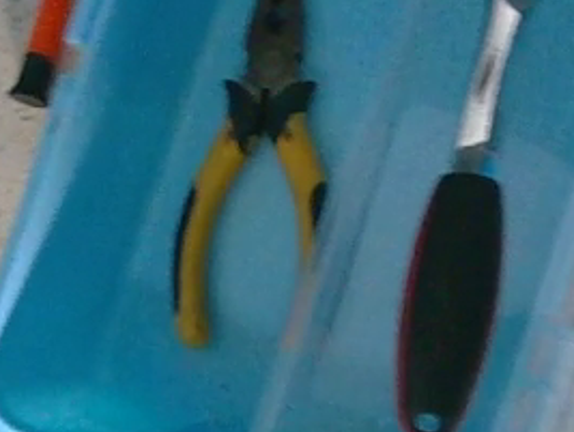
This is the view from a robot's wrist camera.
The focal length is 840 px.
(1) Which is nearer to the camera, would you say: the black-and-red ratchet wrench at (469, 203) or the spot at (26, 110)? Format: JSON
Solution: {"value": "black-and-red ratchet wrench at (469, 203)"}
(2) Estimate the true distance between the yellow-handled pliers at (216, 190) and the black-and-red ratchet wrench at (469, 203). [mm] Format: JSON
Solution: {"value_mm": 117}
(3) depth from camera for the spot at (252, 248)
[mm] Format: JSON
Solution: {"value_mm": 306}
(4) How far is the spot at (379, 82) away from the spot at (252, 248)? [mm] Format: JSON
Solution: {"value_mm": 75}
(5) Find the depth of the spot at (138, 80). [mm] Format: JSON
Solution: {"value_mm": 285}
